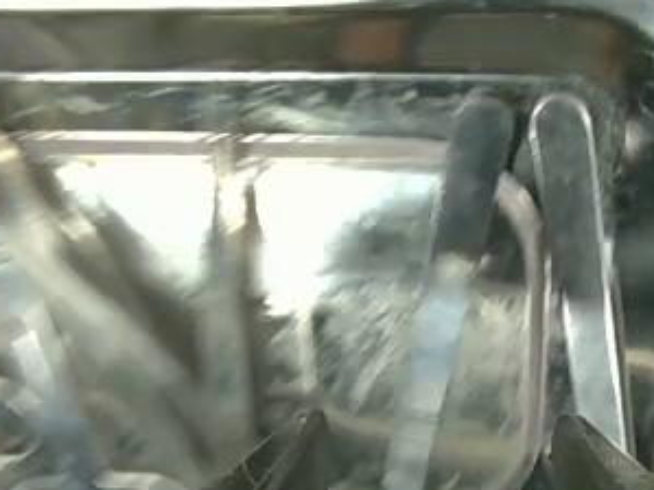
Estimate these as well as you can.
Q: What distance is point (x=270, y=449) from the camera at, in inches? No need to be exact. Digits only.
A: 5
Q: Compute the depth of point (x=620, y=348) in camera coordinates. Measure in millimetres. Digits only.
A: 172
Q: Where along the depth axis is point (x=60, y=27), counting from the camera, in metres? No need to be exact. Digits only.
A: 0.18
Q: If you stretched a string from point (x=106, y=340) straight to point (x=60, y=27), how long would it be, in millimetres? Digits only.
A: 68
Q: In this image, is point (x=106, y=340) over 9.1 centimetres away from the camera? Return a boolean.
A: True
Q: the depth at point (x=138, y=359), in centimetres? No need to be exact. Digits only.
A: 20
